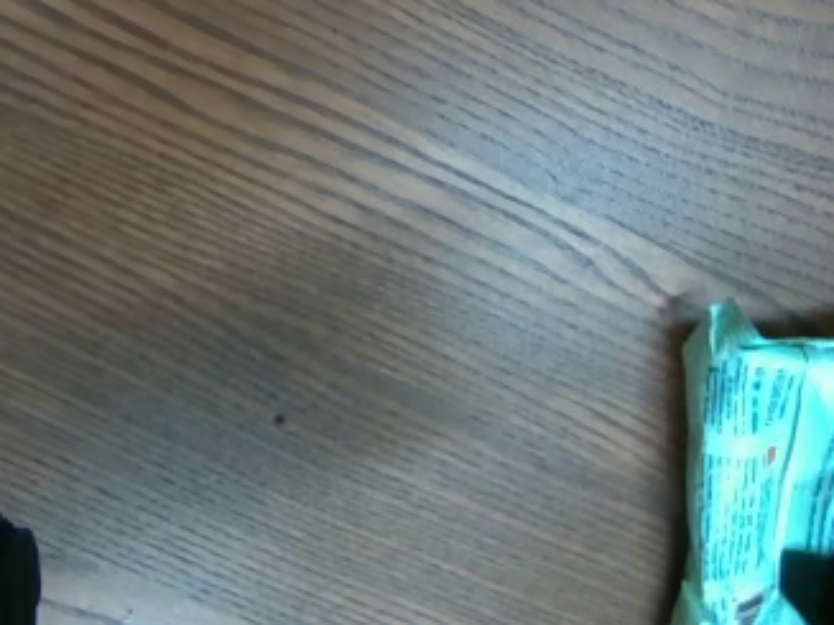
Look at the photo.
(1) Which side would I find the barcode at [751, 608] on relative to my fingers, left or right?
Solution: It's right for the barcode at [751, 608].
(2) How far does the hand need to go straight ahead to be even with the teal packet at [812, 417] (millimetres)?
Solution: 125 mm forward.
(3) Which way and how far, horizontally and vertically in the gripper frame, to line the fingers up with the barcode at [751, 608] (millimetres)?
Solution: Move the gripper 101 mm right and 130 mm down.
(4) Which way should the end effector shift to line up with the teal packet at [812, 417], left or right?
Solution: Pretty sure it's right.
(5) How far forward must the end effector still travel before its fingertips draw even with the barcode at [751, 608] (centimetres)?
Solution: Roughly 10.8 cm ahead of the tips.
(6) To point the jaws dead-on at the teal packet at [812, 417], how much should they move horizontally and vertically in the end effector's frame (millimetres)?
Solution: It's 114 mm right and 71 mm down.
